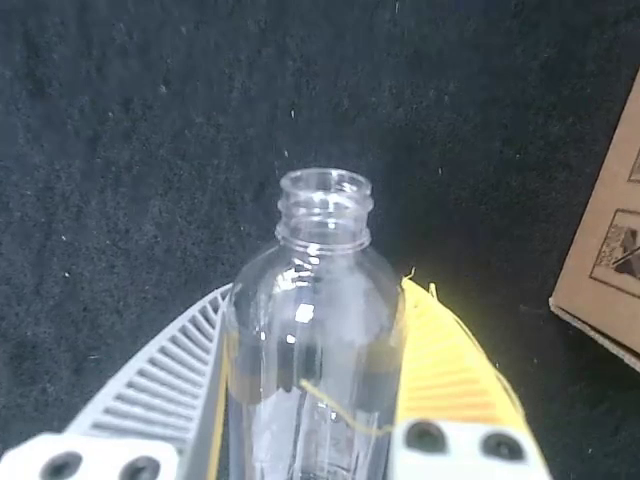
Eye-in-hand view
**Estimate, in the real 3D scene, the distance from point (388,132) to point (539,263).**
Looks like 70 mm.

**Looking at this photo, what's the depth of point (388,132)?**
Close to 151 mm.

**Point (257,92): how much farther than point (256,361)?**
That's about 42 mm.

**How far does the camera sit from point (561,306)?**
Around 158 mm.

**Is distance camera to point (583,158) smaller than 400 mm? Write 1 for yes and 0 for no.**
1

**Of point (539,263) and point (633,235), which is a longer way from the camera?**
Looks like point (539,263).

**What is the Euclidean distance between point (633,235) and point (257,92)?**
123 mm

